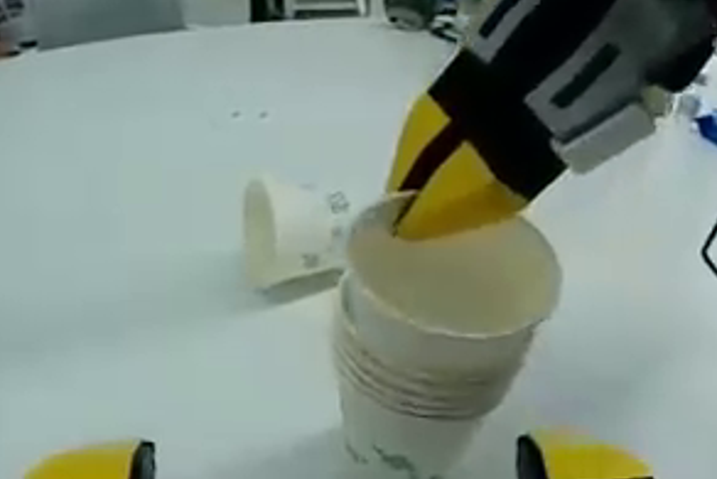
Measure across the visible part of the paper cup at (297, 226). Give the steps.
Actual size ≈ 5.7 cm
Endpoints: (297, 187), (297, 278)
Size in pixels = 278 - 187 = 91 px
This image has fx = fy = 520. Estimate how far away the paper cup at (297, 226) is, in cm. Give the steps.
Depth = focal length · actual size / size in pixels = 520 · 5.7 / 91 = 32.6 cm
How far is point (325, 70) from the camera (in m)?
0.826
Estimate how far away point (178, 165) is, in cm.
50.6
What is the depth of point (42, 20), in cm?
136.4
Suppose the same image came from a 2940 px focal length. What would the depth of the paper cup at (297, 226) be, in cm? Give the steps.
Depth = focal length · actual size / size in pixels = 2940 · 5.7 / 91 = 184.2 cm
